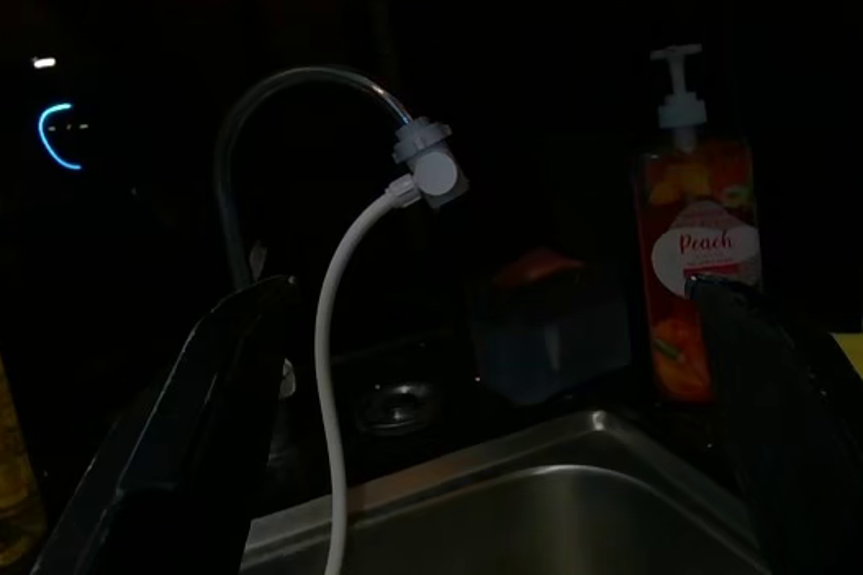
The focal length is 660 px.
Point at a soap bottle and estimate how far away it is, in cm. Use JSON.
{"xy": [696, 217], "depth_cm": 47.2}
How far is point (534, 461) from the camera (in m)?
0.514
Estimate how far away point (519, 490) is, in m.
0.502
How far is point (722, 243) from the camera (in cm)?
47.1
